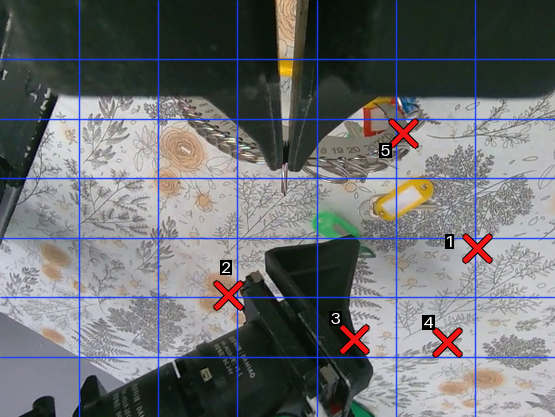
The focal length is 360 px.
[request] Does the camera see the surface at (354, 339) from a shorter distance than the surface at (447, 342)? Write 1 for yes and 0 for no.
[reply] 1
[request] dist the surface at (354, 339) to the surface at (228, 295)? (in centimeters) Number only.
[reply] 24.1
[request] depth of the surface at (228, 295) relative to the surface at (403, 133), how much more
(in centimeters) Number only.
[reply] 25.0
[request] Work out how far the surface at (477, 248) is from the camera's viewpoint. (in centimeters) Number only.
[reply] 30.3
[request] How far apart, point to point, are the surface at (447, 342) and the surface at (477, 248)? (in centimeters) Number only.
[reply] 13.4
